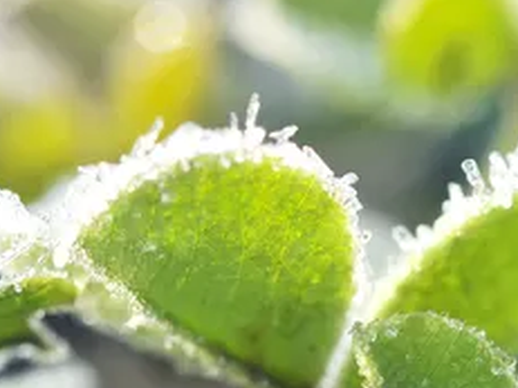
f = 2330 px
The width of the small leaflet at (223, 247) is 1.0 centimeters.
